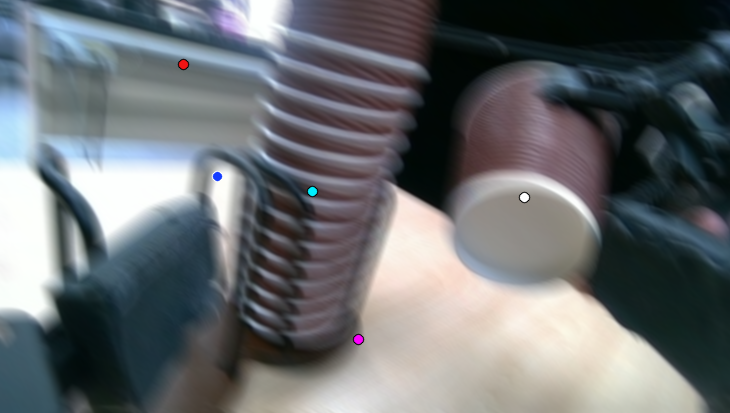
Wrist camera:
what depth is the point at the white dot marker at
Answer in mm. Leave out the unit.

152

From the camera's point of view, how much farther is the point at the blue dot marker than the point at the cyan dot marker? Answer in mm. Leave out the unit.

314

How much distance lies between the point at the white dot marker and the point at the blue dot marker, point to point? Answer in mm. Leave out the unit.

462

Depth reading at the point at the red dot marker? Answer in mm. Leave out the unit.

1430

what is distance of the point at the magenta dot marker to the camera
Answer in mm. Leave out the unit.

297

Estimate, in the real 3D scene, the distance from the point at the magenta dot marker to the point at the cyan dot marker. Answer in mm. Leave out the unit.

146

